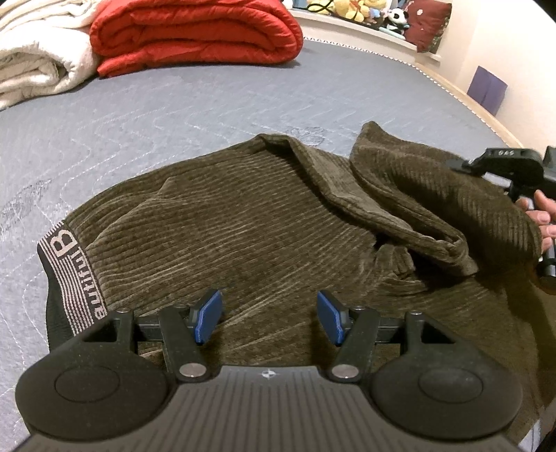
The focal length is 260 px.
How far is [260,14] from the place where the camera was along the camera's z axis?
0.431 m

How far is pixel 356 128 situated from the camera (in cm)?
41.0

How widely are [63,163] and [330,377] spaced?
0.419m

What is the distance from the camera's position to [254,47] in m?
0.524

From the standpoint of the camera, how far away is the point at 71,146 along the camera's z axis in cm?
31.0

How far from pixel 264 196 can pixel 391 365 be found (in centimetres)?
21.1

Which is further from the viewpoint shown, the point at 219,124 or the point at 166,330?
the point at 219,124

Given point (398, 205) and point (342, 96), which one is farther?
point (342, 96)

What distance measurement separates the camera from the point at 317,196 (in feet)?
0.855

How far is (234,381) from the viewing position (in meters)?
0.058

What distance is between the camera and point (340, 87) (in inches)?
21.50

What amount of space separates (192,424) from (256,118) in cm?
41.2

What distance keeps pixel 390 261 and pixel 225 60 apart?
0.608 meters

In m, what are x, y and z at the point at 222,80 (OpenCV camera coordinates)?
(-0.106, -0.340, 0.489)

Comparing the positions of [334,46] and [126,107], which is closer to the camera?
[126,107]

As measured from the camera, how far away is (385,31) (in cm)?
92.8

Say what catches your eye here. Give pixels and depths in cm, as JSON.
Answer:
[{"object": "brown corduroy pants", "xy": [242, 222], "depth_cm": 23.2}, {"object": "grey mattress", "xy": [173, 114], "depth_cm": 37.6}]

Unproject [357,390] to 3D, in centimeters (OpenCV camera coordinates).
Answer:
(2.1, 3.8, 5.4)
